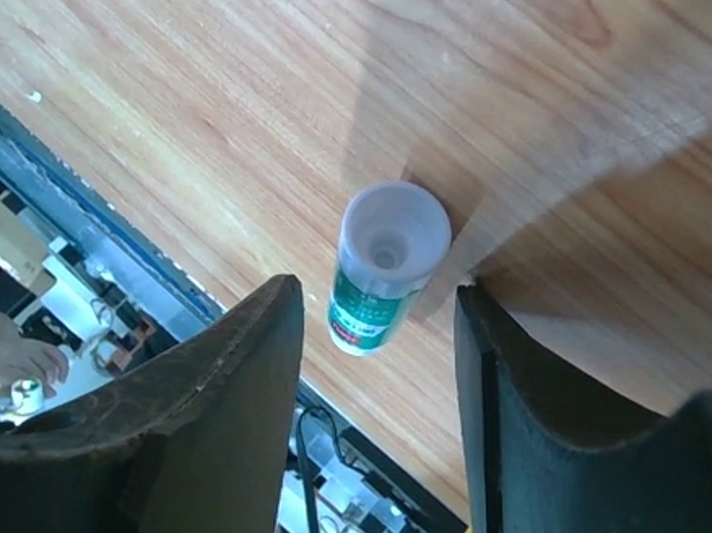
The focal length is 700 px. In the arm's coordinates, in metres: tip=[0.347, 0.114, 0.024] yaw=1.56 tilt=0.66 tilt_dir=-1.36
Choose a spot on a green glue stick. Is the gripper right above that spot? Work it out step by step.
Green glue stick: at (394, 229)
Spot straight below the gripper: (376, 294)
Offset right in the picture ≈ 0.003 m
Offset up in the picture ≈ 0.025 m
Picture right, in the arm's axes = (cos(yaw), sin(yaw)) = (cos(1.56), sin(1.56)) = (0.011, 1.000)
Picture up, in the arm's axes = (-sin(yaw), cos(yaw)) = (-1.000, 0.011)
Move = offset right × picture right + offset up × picture up = 0.003 × (0.011, 1.000) + 0.025 × (-1.000, 0.011) = (-0.025, 0.003) m
Target = tip + move = (0.347, 0.114) + (-0.025, 0.003) = (0.322, 0.117) m
Distance to move = √((-0.025)² + 0.003²) = 0.025 m
Lined up (within 0.02 m)? 0.025 ≥ 0.02, so no
